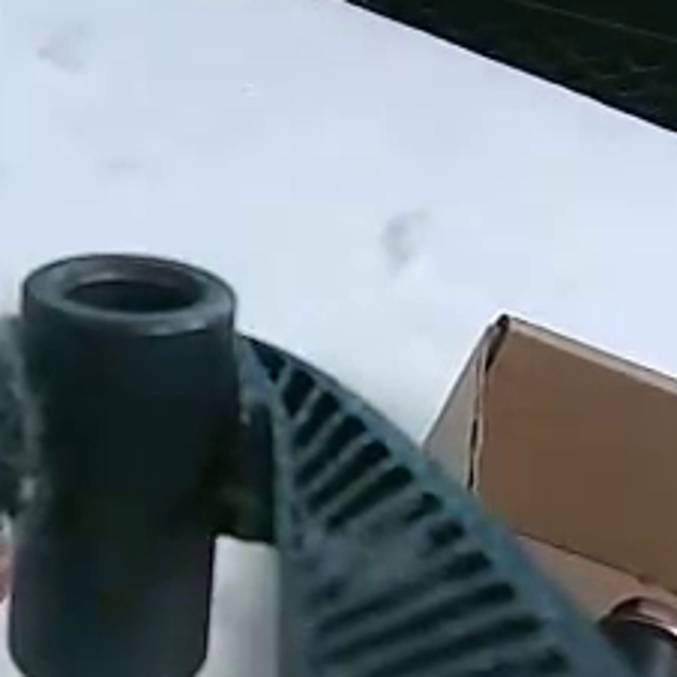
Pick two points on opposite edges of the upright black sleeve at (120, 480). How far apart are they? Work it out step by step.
Physical size ≈ 1.9 cm
Endpoints: (29, 477), (241, 484)
Size in pixels = √((241 − 29)² + (484 − 477)²) = 212 px
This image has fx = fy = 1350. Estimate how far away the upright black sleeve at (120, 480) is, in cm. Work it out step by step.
Distance = focal length × physical size / size in pixels = 1350 × 1.9 / 212 = 12.1 cm
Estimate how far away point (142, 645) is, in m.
0.12
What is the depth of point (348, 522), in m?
0.10
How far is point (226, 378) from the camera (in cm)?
11.9
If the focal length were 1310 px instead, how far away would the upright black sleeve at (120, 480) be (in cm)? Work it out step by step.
Distance = focal length × physical size / size in pixels = 1310 × 1.9 / 212 = 11.7 cm
